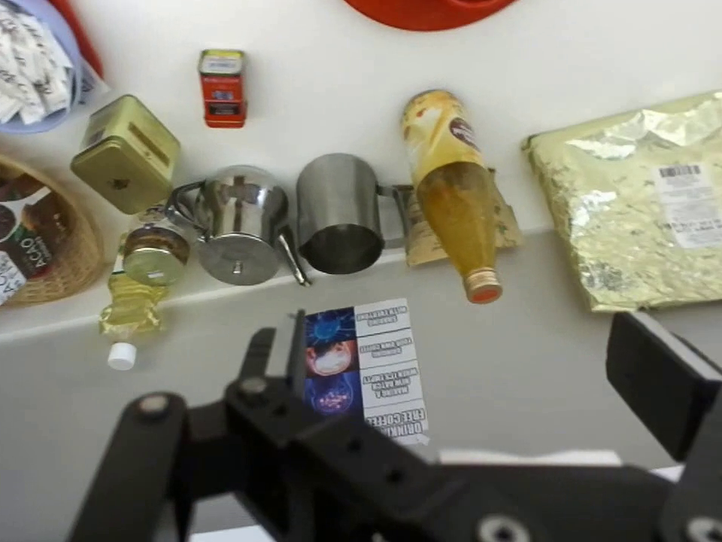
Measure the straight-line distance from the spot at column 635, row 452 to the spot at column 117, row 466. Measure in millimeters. roughly 521 mm
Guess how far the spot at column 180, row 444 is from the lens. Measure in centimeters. roughly 9.7 cm
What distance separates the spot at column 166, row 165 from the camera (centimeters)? roughly 61.8 cm
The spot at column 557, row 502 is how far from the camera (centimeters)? roughly 8.8 cm
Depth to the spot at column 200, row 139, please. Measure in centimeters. roughly 67.0 cm
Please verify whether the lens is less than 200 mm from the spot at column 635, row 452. no
